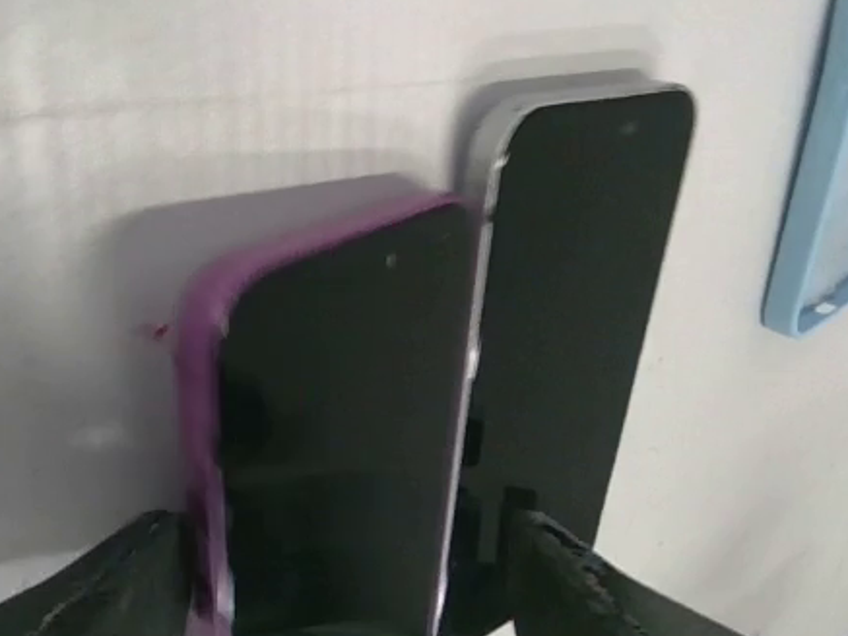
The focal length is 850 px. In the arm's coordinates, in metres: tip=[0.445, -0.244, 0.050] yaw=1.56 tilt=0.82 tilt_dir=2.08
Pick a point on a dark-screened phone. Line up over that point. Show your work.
Dark-screened phone: at (338, 456)
Going straight down, the gripper lands at: (312, 505)
Offset right in the picture ≈ 0.006 m
Offset up in the picture ≈ 0.008 m
Picture right, in the arm's axes = (cos(yaw), sin(yaw)) = (cos(1.56), sin(1.56)) = (0.011, 1.000)
Picture up, in the arm's axes = (-sin(yaw), cos(yaw)) = (-1.000, 0.011)
Move = offset right * picture right + offset up * picture up = 0.006 * (0.011, 1.000) + 0.008 * (-1.000, 0.011) = (-0.008, 0.006) m
Goal = tip + move = (0.445, -0.244) + (-0.008, 0.006) = (0.437, -0.238) m
Distance to move = sqrt((-0.008)^2 + 0.006^2) = 0.010 m
Lined up already (within 0.02 m)? 0.010 < 0.02, so yes
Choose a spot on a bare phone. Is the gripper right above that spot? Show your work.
Bare phone: at (573, 282)
Going straight down, the gripper lands at: (312, 505)
Offset right in the picture ≈ 0.081 m
Offset up in the picture ≈ 0.023 m
Picture right, in the arm's axes = (cos(yaw), sin(yaw)) = (cos(1.56), sin(1.56)) = (0.011, 1.000)
Picture up, in the arm's axes = (-sin(yaw), cos(yaw)) = (-1.000, 0.011)
Move = offset right * picture right + offset up * picture up = 0.081 * (0.011, 1.000) + 0.023 * (-1.000, 0.011) = (-0.022, 0.081) m
Goal = tip + move = (0.445, -0.244) + (-0.022, 0.081) = (0.423, -0.163) m
Distance to move = sqrt((-0.022)^2 + 0.081^2) = 0.084 m
Lined up (within 0.02 m)? 0.084 >= 0.02, so no
